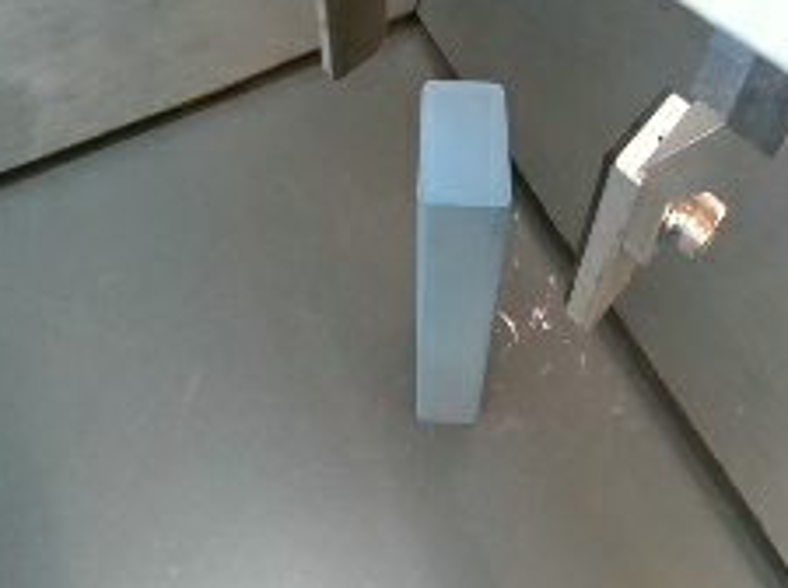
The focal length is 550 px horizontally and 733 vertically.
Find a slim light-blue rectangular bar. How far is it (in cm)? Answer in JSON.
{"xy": [464, 145], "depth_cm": 16.1}
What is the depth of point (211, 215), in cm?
28.2
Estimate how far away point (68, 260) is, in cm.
26.6
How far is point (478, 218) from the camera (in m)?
0.153
